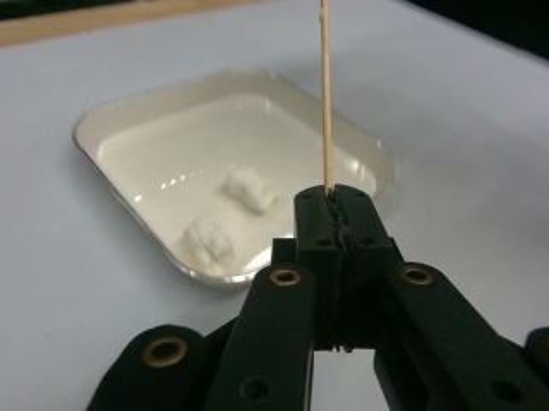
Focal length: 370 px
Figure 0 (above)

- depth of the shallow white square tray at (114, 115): 9.3 inches
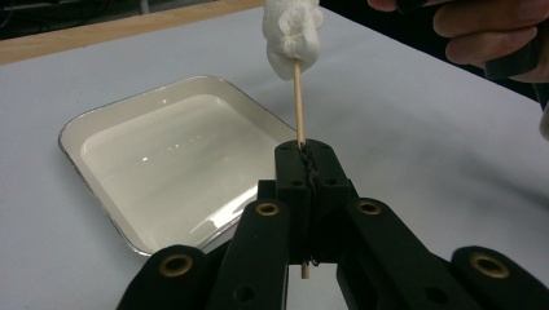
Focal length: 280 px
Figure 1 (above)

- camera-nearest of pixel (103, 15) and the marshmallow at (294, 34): The marshmallow at (294, 34)
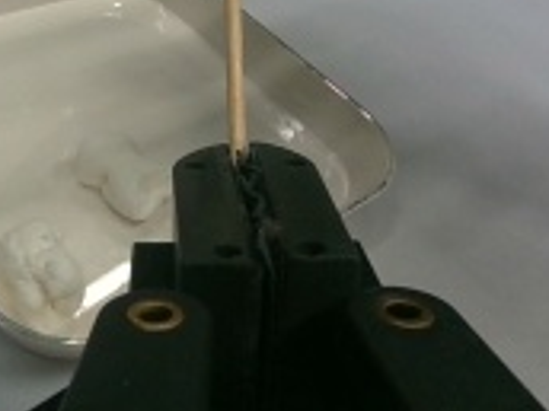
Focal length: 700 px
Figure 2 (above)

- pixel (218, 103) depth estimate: 10.1 inches
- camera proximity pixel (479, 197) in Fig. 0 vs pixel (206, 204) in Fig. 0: Pixel (206, 204) in Fig. 0
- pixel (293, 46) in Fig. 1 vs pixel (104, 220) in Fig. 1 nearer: Pixel (293, 46) in Fig. 1
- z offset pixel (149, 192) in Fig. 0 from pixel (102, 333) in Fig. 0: 2.1 inches
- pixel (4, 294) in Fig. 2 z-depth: 6.8 inches
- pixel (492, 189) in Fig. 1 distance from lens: 10.3 inches
